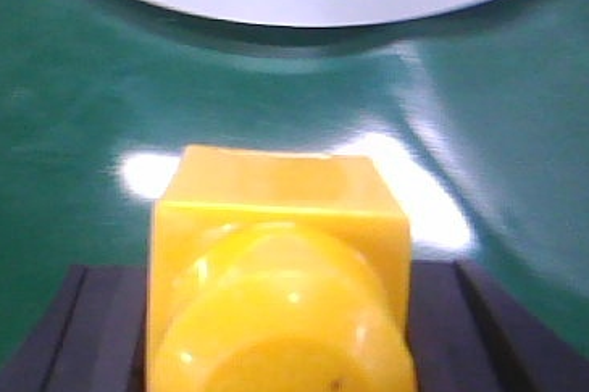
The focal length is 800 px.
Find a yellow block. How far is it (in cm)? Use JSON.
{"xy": [281, 386], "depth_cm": 8.3}
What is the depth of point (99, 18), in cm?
58.9
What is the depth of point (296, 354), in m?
0.083
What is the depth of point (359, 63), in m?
0.550
